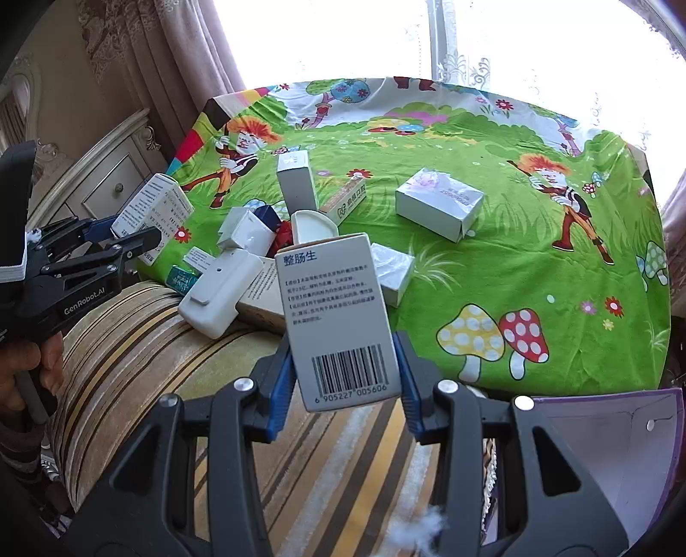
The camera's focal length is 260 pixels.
Work out how far the surface at 339,387 is from the camera's viewpoint. -> 90 mm
How far away from the viewer does the flat white box at pixel 219,291 sit? -> 200 mm
Can you tell how far the barcode at pixel 350,371 is from the camera? -> 92 mm
Check which of the surface at 235,405 and the surface at 362,154 is farther from the camera. -> The surface at 362,154
Could you check which is nearer to the camera, the surface at 196,403 or the surface at 548,118? -> The surface at 196,403
Is the surface at 421,407 less than 87 mm from the camera? Return a boolean. -> True
How far into the scene is the surface at 166,116, counting from the camera? -> 550 mm
